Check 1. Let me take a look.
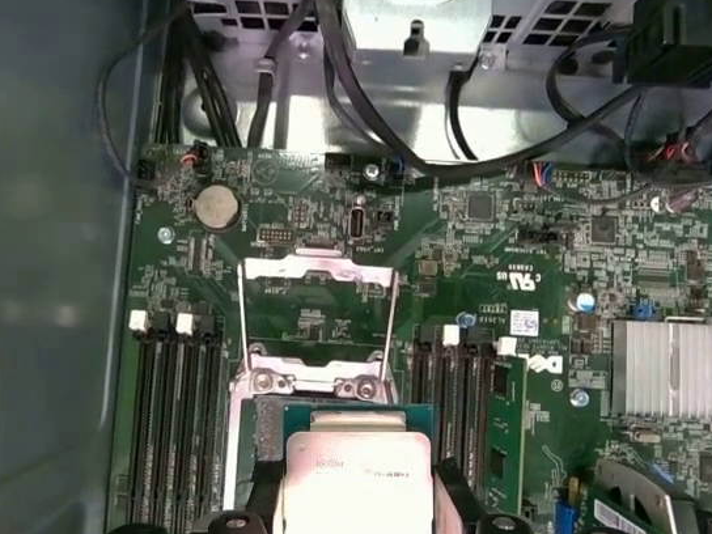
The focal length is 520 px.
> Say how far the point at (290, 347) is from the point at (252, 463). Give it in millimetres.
That's roughly 54 mm.
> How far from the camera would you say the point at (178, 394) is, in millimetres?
The camera is 232 mm from the point at (178, 394).
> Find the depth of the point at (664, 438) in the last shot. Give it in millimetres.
I'd estimate 240 mm.
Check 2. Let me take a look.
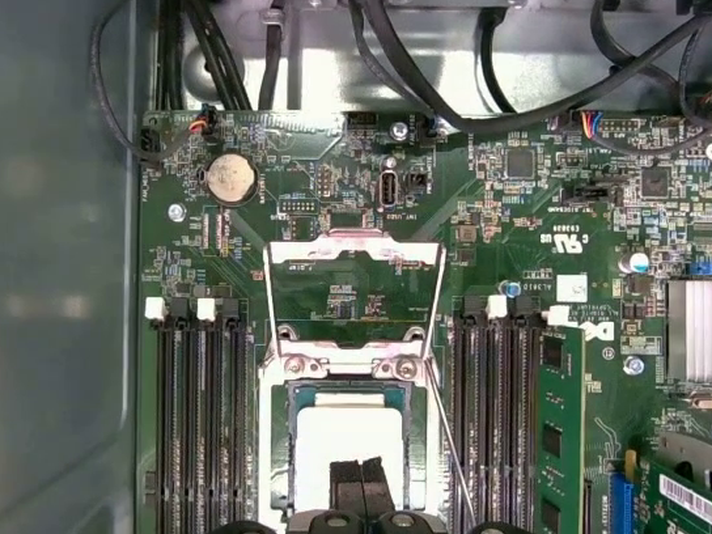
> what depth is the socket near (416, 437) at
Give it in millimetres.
Looks like 218 mm.
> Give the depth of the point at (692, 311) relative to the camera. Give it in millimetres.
216 mm from the camera.
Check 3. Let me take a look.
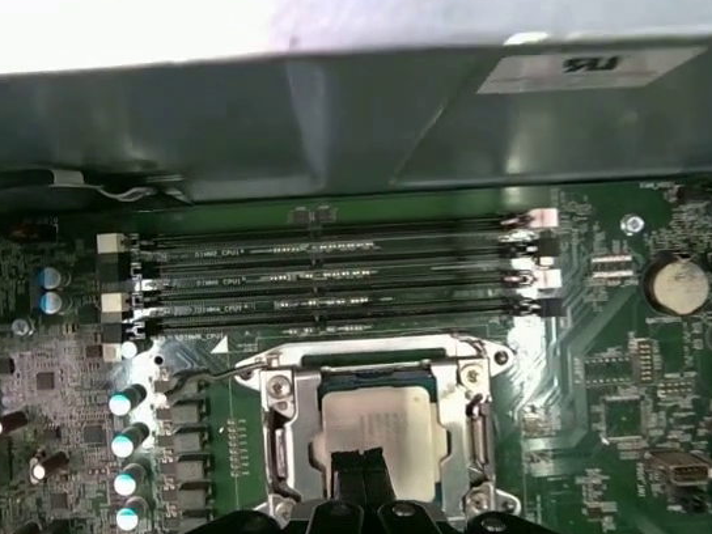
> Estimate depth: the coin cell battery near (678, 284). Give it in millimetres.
Roughly 193 mm.
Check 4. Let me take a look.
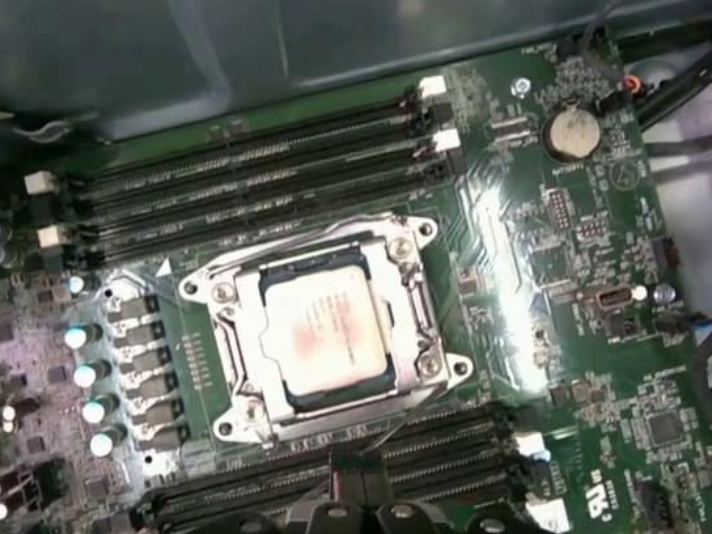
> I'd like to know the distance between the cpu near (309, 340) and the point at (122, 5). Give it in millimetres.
Straight line: 122 mm.
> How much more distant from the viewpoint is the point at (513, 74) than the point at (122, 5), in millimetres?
89 mm farther.
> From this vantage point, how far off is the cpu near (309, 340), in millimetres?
Approximately 193 mm.
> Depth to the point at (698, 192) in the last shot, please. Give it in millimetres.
I'd say 232 mm.
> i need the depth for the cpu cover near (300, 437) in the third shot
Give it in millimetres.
The camera is 181 mm from the cpu cover near (300, 437) in the third shot.
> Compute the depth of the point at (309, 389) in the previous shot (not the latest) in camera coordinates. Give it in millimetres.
I'd say 182 mm.
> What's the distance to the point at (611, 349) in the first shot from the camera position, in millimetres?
243 mm, roughly.
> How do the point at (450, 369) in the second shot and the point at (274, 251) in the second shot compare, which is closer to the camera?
That would be the point at (274, 251) in the second shot.
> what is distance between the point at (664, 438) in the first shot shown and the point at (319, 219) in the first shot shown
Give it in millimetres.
Around 186 mm.
